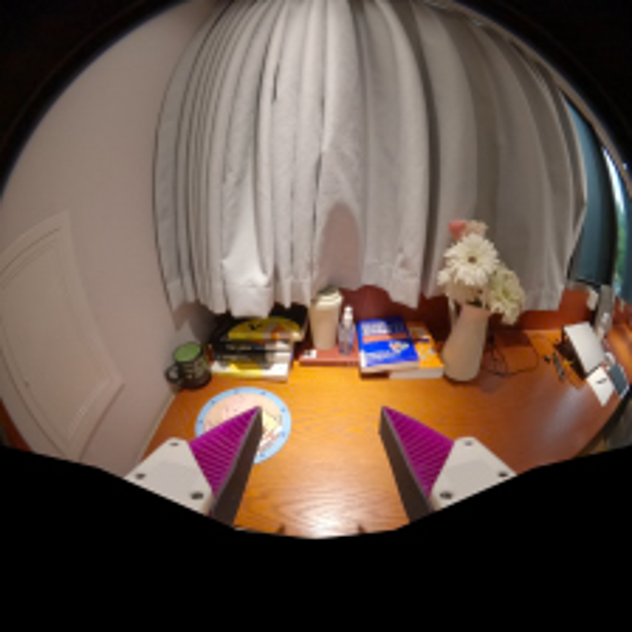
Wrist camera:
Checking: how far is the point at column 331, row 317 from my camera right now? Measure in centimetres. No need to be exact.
62
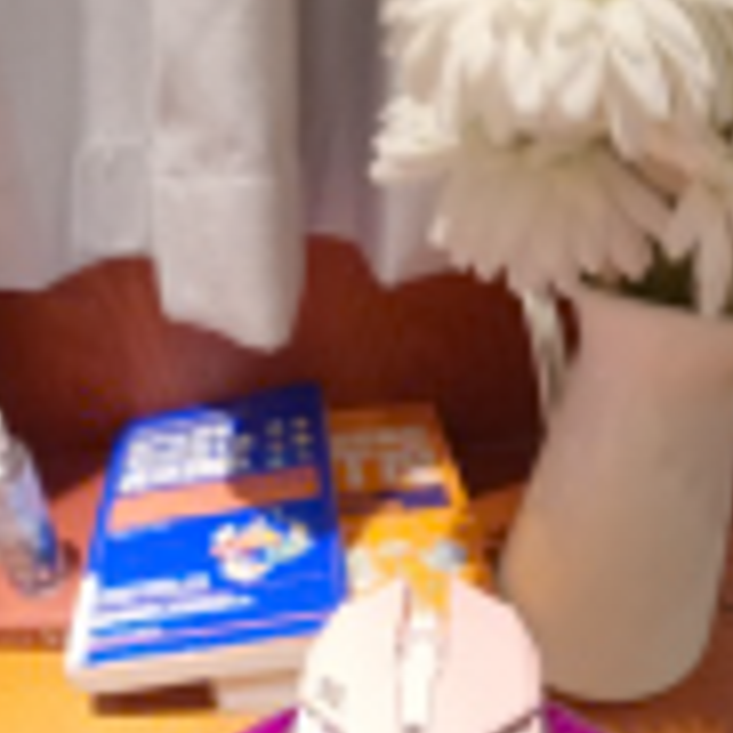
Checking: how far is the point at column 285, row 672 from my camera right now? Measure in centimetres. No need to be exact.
31
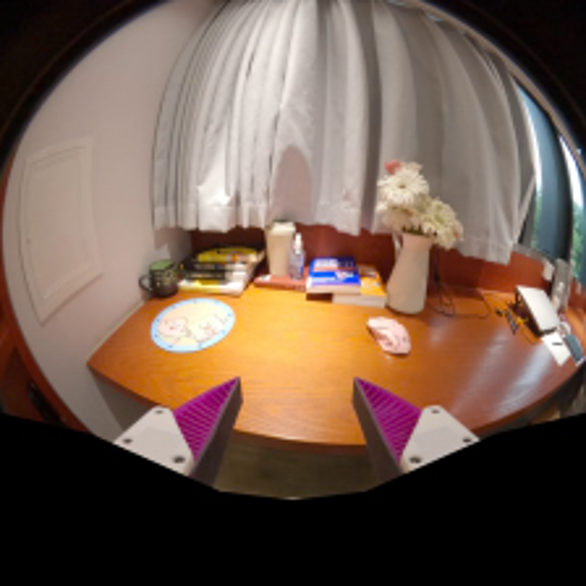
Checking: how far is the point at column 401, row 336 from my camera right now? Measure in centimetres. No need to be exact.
44
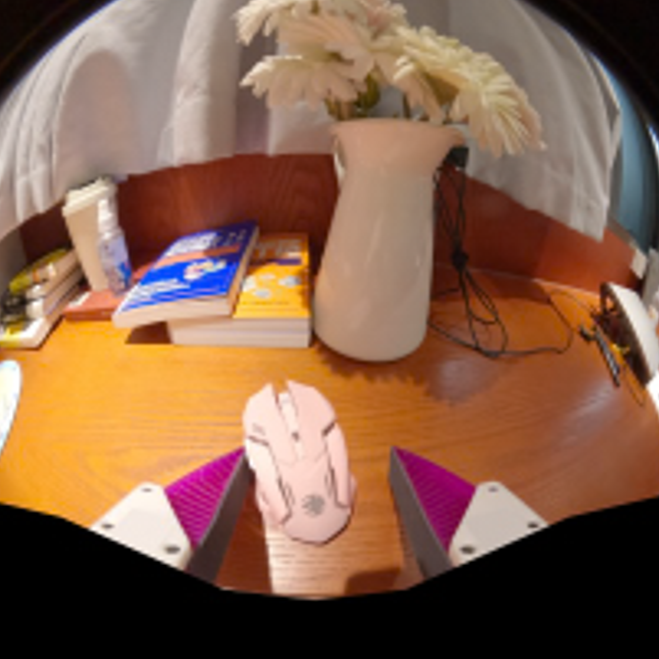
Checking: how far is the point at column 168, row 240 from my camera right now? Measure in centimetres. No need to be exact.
41
